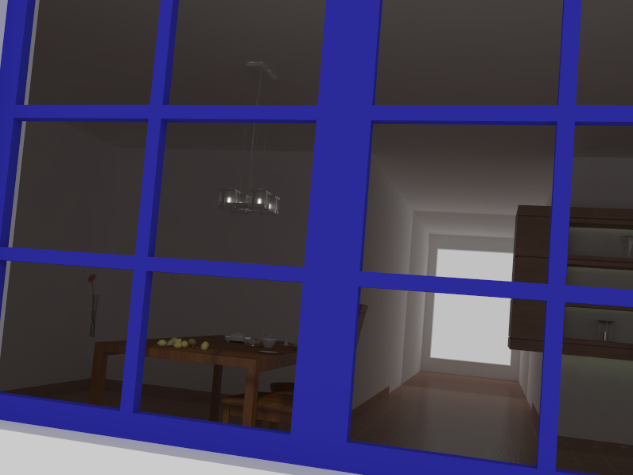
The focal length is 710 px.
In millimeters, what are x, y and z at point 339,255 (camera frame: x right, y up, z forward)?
(45, -37, 1421)

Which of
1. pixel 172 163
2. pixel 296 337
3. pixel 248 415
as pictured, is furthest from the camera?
pixel 172 163

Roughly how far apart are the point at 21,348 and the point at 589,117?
5.66 metres

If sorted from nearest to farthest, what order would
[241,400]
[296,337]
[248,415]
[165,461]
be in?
[165,461]
[248,415]
[241,400]
[296,337]

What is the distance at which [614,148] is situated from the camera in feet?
19.3

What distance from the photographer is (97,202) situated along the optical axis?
702 cm

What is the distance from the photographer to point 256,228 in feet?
22.6

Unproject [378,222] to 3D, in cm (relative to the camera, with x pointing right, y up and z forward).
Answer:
(63, 15, 729)

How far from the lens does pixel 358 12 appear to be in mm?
1469

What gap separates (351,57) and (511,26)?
2432mm

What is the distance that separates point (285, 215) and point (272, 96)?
1905 millimetres

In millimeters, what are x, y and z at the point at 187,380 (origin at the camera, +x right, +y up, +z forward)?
(-1277, -1414, 6886)

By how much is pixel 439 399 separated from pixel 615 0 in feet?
20.7

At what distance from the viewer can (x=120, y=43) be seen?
13.9ft

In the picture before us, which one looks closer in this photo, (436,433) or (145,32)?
(145,32)

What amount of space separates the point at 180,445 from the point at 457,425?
18.8ft

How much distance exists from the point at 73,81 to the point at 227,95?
1125 millimetres

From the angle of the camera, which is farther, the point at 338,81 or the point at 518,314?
the point at 518,314

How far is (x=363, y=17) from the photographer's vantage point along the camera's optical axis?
1.46m

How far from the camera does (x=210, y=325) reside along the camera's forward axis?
6.89 m

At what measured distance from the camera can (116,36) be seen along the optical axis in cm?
412

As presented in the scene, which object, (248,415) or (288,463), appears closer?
(288,463)

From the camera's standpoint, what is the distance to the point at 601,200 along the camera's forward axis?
6.18 metres
